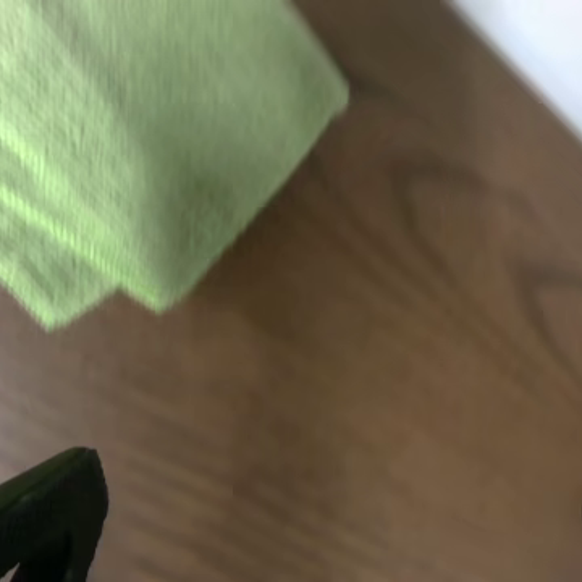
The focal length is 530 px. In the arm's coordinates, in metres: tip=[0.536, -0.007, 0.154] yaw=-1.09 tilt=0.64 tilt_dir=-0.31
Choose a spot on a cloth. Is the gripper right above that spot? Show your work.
Cloth: at (112, 147)
Spot straight below the gripper: (169, 357)
Error right in the picture ≈ -0.027 m
Error up in the picture ≈ 0.085 m
Picture right, in the arm's axes = (cos(yaw), sin(yaw)) = (cos(-1.09), sin(-1.09)) = (0.462, -0.887)
Picture up, in the arm's axes = (-sin(yaw), cos(yaw)) = (0.887, 0.462)
Move = error right × picture right + error up × picture up = -0.027 × (0.462, -0.887) + 0.085 × (0.887, 0.462) = (0.063, 0.063) m
Goal = tip + move = (0.536, -0.007) + (0.063, 0.063) = (0.599, 0.056) m
Length of the move = √(0.063² + 0.063²) = 0.089 m
Lined up (within 0.02 m)? 0.089 ≥ 0.02, so no
